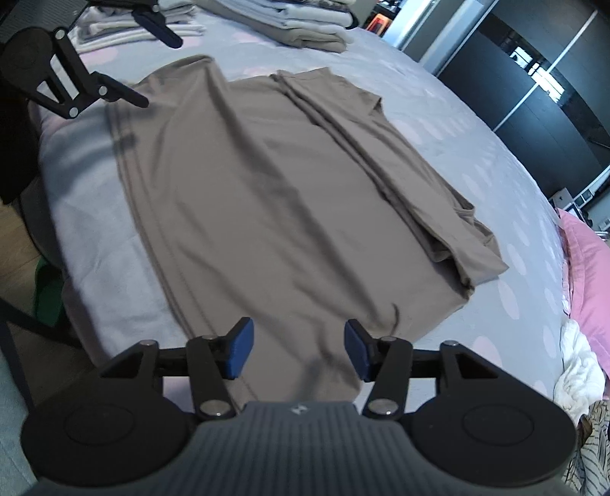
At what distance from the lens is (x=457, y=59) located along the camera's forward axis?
168.2cm

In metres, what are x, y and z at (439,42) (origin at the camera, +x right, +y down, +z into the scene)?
(1.165, -1.783, 1.633)

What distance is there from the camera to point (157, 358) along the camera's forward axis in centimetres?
7.7

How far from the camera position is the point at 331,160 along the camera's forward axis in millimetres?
310

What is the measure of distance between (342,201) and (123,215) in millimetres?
204

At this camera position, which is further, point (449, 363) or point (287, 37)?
point (287, 37)

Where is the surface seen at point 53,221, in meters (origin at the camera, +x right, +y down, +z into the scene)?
(-0.195, -0.029, 0.164)

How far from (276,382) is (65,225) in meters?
0.199

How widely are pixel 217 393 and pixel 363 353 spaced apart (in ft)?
0.179

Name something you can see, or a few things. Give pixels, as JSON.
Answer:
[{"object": "crumpled white garment", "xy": [579, 381]}]

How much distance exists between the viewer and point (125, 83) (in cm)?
25.6

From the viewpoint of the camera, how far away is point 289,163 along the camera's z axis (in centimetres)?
27.7

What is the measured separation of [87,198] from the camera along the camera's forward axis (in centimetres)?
18.3

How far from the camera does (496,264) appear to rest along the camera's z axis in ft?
1.127

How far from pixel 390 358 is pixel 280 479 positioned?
53mm

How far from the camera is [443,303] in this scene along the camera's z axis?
0.905ft

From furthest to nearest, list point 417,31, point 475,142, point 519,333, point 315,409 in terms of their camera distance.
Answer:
point 417,31
point 475,142
point 519,333
point 315,409
